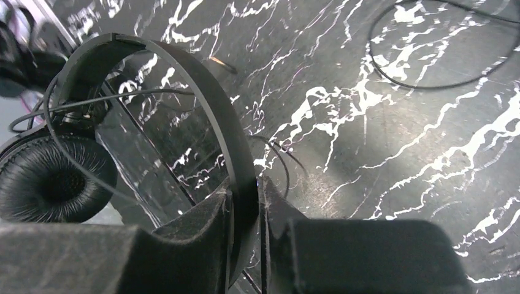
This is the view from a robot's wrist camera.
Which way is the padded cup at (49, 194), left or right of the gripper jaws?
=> left
